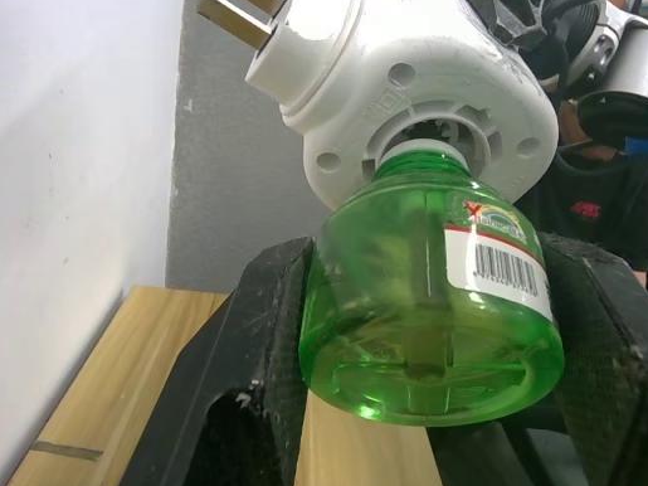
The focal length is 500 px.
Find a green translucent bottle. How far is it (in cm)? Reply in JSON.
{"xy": [429, 330], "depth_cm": 6.7}
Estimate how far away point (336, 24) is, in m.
0.103
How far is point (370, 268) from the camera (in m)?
0.072
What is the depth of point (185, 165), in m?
0.694
